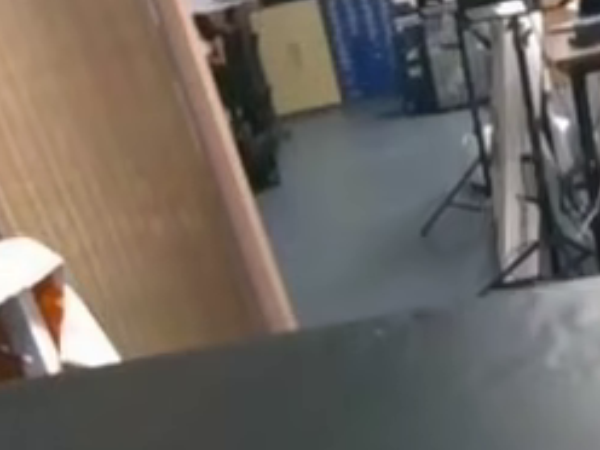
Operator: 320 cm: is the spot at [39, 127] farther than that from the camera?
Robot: No.
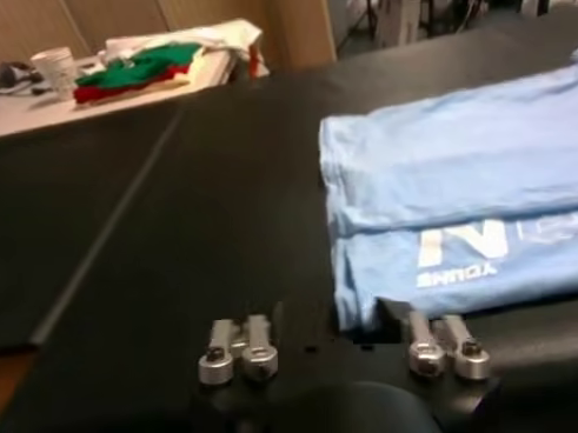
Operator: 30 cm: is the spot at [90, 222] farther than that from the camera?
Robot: Yes.
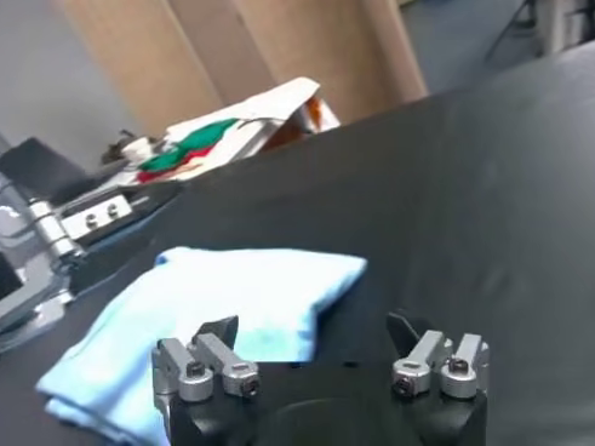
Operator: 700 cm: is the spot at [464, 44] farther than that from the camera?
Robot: No.
